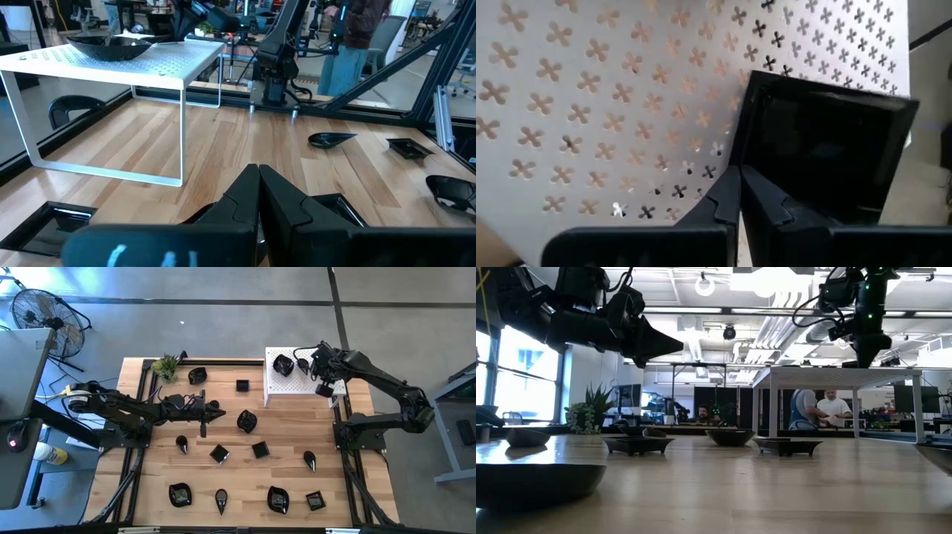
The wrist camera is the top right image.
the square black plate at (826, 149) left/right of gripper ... right
